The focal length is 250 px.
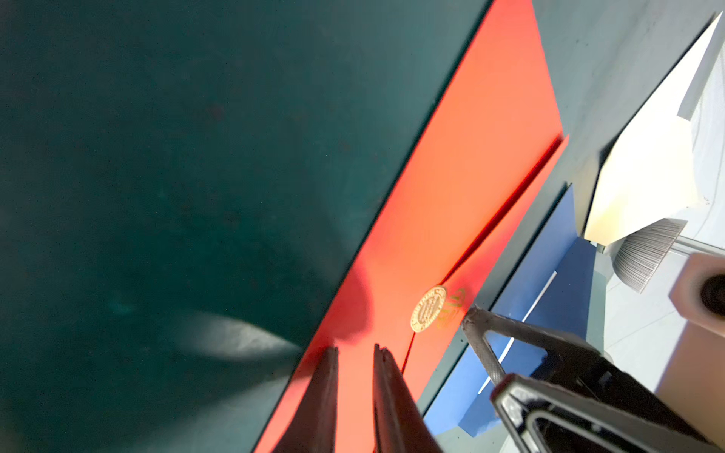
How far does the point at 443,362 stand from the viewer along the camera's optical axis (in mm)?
171

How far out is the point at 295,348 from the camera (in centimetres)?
8.4

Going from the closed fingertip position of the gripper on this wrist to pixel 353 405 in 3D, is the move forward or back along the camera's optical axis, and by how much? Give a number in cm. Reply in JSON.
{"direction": "forward", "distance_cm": 2.5}

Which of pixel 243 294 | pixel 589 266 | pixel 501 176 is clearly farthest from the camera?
pixel 589 266

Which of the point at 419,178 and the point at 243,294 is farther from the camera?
the point at 419,178

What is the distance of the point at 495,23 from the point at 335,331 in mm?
111

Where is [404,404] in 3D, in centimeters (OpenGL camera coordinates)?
(1.2, -4.6, -6.7)

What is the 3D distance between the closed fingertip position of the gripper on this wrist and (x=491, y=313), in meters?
0.104

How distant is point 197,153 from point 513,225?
0.162m

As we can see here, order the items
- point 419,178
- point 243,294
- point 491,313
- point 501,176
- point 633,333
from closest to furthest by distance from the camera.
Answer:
point 243,294, point 419,178, point 501,176, point 491,313, point 633,333

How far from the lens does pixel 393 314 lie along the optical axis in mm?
109

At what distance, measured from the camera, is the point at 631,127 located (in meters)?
0.221

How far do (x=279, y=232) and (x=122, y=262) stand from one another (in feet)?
0.100

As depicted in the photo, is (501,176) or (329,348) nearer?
(329,348)

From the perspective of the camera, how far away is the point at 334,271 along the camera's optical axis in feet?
0.267

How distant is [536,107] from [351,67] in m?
0.100

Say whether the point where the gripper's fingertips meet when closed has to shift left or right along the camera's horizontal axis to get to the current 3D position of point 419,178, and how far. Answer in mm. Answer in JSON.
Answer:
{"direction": "right", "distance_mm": 21}

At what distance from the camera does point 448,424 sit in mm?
233

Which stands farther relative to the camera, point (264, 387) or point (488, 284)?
point (488, 284)

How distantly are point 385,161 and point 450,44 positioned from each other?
1.46 inches

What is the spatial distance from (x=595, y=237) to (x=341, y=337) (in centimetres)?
31.5

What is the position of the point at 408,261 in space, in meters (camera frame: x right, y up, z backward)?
(0.020, -0.016, -0.102)

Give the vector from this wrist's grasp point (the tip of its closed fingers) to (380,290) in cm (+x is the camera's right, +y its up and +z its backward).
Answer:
(0.8, 2.4, -0.2)

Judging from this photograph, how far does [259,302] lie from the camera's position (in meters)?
0.070

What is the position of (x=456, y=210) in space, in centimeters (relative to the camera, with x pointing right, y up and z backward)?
(4.2, 0.3, -10.9)

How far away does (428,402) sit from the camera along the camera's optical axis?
0.183m

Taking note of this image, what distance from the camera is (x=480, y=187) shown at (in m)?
0.113
